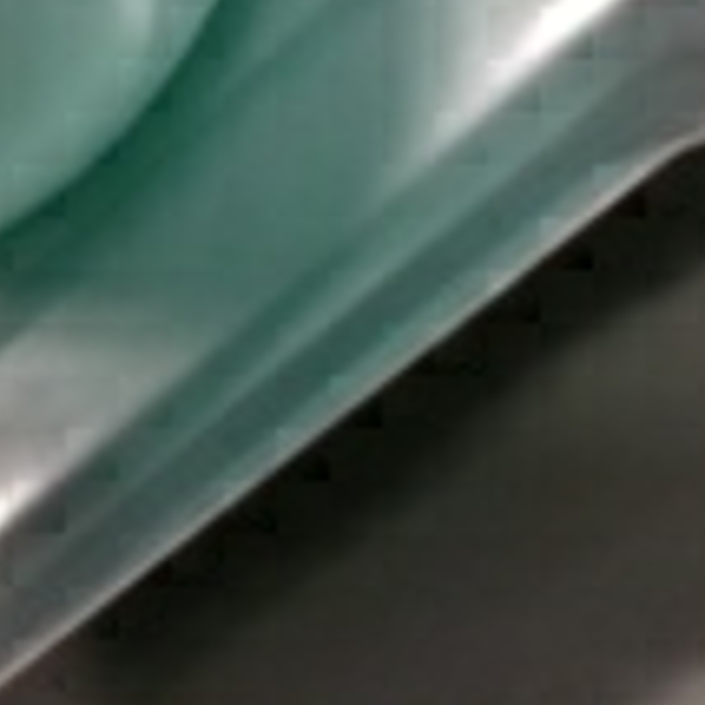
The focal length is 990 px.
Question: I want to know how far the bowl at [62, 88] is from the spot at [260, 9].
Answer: About 2.4 cm.

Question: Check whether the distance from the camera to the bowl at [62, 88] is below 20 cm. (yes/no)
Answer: Yes.

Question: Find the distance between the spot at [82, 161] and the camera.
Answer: About 11.2 cm.

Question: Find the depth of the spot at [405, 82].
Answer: About 10.2 cm.

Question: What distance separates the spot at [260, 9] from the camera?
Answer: About 11.1 cm.

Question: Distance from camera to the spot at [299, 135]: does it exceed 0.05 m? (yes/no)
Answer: Yes.

